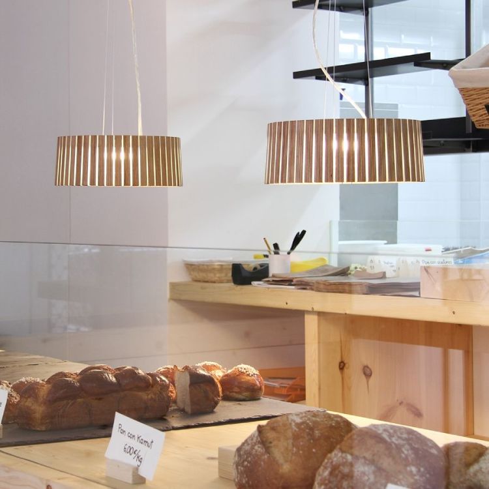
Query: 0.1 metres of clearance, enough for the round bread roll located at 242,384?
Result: Yes
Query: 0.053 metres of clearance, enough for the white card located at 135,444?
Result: No
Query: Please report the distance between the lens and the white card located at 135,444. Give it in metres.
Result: Approx. 2.346 metres
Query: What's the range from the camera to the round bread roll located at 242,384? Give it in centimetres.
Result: Approx. 250.2 centimetres
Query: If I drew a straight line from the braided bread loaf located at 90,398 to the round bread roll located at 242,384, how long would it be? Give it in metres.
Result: Approx. 0.323 metres
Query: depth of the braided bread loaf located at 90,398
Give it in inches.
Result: Approx. 102.5 inches
